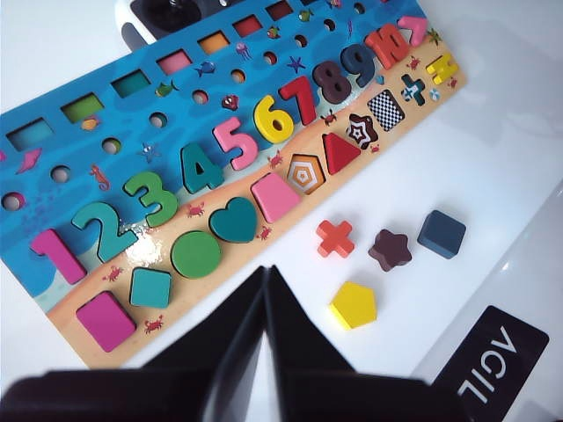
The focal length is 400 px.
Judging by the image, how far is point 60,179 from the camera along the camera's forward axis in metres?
0.270

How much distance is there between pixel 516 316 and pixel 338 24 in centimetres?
32.0

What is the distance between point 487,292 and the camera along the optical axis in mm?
378

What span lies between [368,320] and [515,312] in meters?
0.171

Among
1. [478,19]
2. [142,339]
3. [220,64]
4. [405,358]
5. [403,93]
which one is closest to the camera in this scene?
[142,339]

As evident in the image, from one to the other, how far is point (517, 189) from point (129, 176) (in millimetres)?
353

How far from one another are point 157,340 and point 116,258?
2.49 inches

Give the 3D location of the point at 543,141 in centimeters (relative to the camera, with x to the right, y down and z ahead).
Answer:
(27.0, -7.6, 42.7)

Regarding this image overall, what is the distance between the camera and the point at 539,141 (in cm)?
42.6

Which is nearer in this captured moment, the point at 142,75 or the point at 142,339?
the point at 142,339

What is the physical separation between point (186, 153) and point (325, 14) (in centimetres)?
19.6

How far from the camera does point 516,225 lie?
37.3 centimetres

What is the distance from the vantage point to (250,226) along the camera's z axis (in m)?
0.306

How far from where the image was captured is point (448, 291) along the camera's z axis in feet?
1.082

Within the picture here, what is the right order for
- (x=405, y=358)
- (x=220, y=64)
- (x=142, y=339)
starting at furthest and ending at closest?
(x=220, y=64)
(x=405, y=358)
(x=142, y=339)

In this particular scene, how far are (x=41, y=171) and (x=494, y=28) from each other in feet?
1.651

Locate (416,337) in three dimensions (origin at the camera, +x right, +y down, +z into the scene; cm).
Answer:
(9.8, 9.6, 30.9)

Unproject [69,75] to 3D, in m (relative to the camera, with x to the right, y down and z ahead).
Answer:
(-0.180, -0.112, 0.328)

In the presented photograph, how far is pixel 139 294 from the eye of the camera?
0.269m

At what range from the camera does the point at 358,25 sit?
0.388 meters

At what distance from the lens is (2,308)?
0.834ft

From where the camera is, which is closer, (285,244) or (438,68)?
(285,244)
